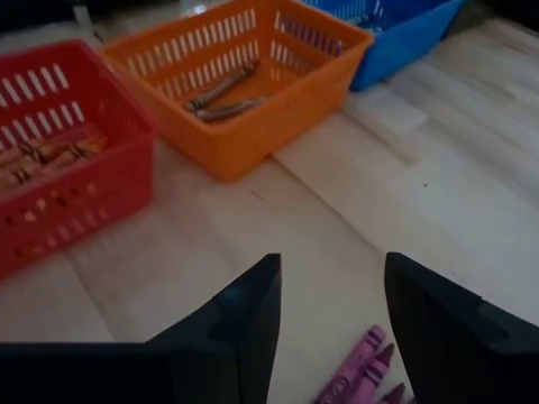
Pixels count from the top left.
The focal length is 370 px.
Question: If the blue plastic basket @ [422, 21] swapped spots with whatever lies at the centre of the frame, would the blue plastic basket @ [422, 21] head right or left?
Answer: left

Question: If the red basket @ [43, 93] were knocked straight sideways toward the closer of the photo's left and right edges, which edge would it head for, right or left?
Answer: left

